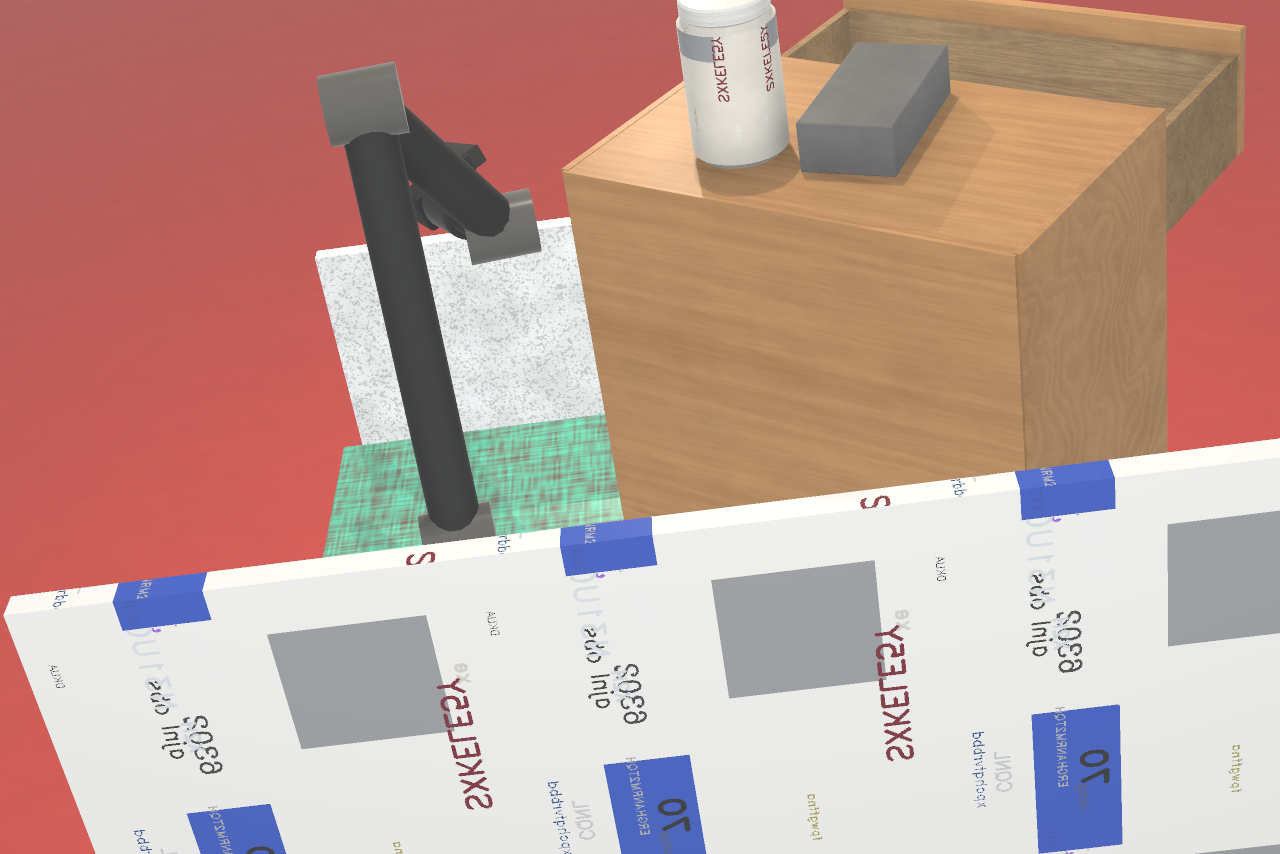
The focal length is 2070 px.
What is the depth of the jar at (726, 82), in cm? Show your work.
True size ≈ 7.7 cm
Edge pixels: (685, 87), (782, 76)
Size in the image = √((782 − 685)² + (87 − 76)²) = 98 px
Depth = focal length × true size ÷ size in the image = 2070 × 7.7 ÷ 98 = 162.6 cm
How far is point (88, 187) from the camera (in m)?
4.918
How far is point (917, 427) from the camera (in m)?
1.619
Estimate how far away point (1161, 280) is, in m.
1.715
